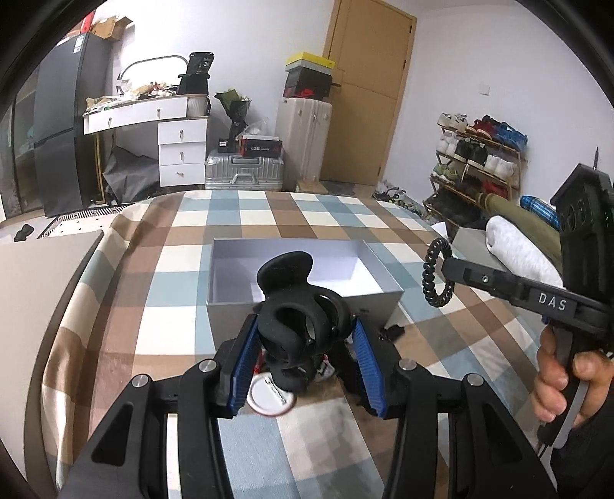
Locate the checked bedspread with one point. (184, 269)
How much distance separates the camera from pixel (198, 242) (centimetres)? 33.5 cm
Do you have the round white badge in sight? yes
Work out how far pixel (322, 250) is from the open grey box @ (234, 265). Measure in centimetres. 10.4 cm
